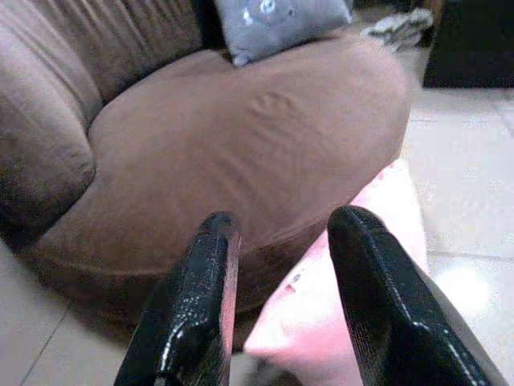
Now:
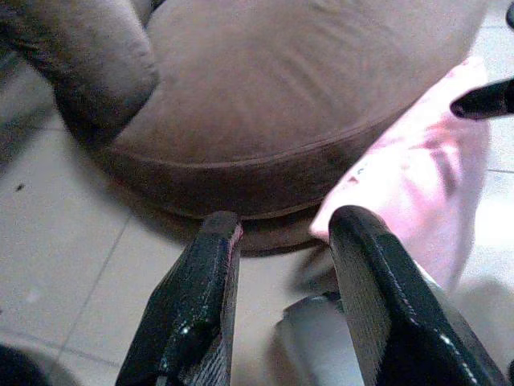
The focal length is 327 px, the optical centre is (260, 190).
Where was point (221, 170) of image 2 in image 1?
[151, 276]
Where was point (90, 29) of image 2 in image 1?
[9, 134]
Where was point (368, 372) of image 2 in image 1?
on the gripper
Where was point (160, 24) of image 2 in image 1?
[105, 121]
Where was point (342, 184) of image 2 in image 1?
[279, 292]
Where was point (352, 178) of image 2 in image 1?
[289, 285]
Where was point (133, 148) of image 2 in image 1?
[57, 251]
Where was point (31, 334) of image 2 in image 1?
out of view
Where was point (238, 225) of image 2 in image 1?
on the gripper
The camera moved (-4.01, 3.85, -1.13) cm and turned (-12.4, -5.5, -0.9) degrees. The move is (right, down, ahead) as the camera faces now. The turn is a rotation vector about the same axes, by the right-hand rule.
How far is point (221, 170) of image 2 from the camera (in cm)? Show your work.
Match in image 1: (151, 276)
Lens distortion: small
Without the rotation = (151, 276) rotated by (12.4, 5.5, 0.9) degrees = (187, 201)
Parallax in x = 187 − 221 = -34 px
Pixels from centre = 187 − 260 = -73 px
Depth = (focal length × move right − pixels from centre × move ahead) / parallax = (327 × (-4.01) − (-73) × (-1.13)) / (-34) = (-1311.27 − 82.49) / (-34) = -1393.76 / (-34) = 41.0 cm
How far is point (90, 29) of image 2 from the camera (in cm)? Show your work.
Match in image 1: (9, 134)
Lens distortion: small
Without the rotation = (9, 134) rotated by (12.4, 5.5, 0.9) degrees = (44, 60)
Parallax in x = 44 − 90 = -46 px
Pixels from centre = 44 − 260 = -216 px
Depth = (focal length × move right − pixels from centre × move ahead) / parallax = (327 × (-4.01) − (-216) × (-1.13)) / (-46) = (-1311.27 − 244.08) / (-46) = -1555.35 / (-46) = 33.8 cm
